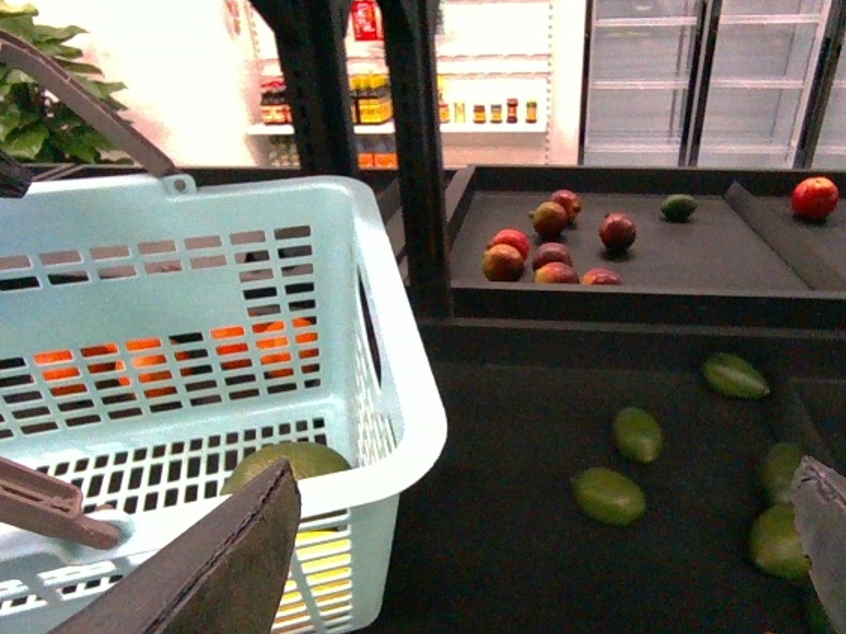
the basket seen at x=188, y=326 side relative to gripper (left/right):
left
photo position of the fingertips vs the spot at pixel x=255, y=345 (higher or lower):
lower
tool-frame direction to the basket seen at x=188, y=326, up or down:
down
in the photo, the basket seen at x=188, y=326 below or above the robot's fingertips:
above
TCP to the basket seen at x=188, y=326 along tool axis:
314 millimeters
